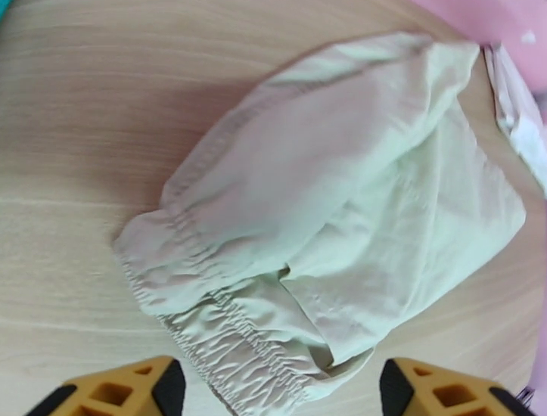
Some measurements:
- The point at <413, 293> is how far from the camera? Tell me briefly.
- 10 inches, roughly.
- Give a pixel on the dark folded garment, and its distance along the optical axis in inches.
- No dark folded garment in view, so I can't say.
